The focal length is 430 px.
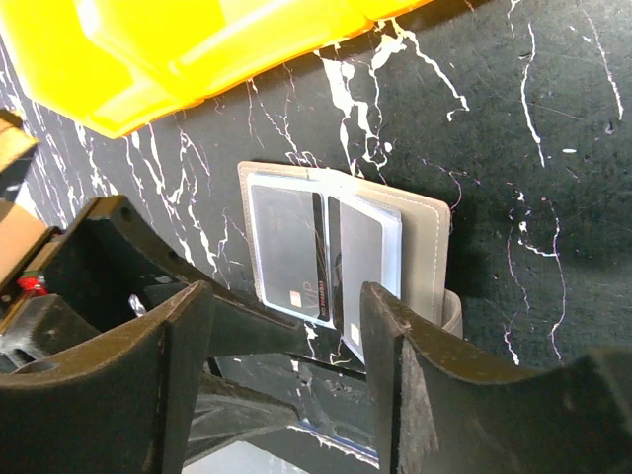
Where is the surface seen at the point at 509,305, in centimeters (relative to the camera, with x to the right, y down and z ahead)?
(9.1, 3.3, 20.4)

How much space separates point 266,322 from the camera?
224 mm

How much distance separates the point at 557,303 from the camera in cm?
19.0

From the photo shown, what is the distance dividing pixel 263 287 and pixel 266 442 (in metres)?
0.189

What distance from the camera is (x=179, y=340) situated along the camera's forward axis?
10.9 centimetres

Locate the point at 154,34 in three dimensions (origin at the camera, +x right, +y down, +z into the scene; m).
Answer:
(-0.081, -0.101, 0.212)

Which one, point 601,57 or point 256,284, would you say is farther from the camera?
point 256,284

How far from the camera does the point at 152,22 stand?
0.211 m

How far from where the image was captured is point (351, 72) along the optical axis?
21.5cm

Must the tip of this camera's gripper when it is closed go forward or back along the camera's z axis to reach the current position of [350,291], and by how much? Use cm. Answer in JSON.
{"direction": "forward", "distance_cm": 8.6}

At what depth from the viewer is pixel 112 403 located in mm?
70

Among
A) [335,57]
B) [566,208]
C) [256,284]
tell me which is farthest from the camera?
[256,284]

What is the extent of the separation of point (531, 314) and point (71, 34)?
1.064 ft

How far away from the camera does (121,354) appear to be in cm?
8.1

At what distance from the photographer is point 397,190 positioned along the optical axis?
20.0cm

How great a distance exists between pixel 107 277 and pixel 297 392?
198 millimetres

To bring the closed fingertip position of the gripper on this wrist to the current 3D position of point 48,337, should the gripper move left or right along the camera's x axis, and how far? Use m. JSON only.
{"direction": "left", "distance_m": 0.081}

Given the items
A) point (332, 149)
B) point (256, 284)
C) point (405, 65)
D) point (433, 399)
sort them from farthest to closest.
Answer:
point (256, 284), point (332, 149), point (405, 65), point (433, 399)

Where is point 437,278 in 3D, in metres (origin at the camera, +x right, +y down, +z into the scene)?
(0.055, 0.019, 0.193)

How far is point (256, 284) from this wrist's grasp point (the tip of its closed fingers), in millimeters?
168

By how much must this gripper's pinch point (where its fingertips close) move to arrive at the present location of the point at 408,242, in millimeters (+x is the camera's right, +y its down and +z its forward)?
(53, -17, 47)

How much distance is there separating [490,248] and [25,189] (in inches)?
25.58

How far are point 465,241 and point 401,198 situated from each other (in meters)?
0.040

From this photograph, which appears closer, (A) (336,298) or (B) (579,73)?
(B) (579,73)

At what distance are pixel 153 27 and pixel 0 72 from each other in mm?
436

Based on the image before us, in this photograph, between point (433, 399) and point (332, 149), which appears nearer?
point (433, 399)

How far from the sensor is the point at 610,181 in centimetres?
16.2
